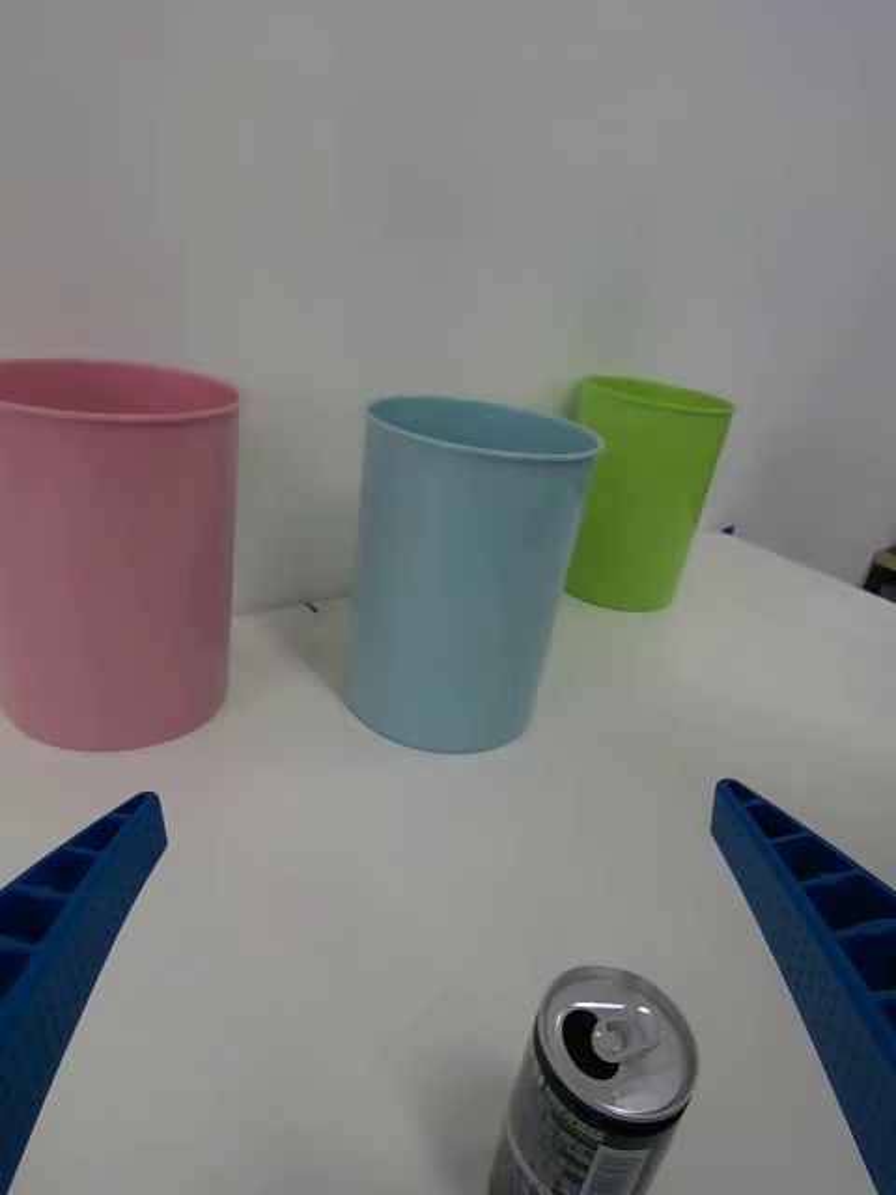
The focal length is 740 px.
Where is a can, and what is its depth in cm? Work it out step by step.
Location: (592, 1098)
Endpoints: (520, 1070), (678, 1122)
Span in the image = sqrt((678 - 520)^2 + (1122 - 1070)^2) = 166 px
Actual span: about 5.1 cm
Distance = focal length * actual span / span in the image = 740 * 5.1 / 166 = 22.7 cm
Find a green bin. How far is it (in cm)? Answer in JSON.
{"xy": [644, 488], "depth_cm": 74.5}
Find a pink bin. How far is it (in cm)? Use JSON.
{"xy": [112, 551], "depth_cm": 43.1}
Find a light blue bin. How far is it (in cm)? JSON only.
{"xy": [465, 572], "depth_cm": 46.9}
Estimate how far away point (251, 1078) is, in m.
0.308
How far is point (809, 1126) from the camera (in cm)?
31.9
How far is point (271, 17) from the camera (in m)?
0.489
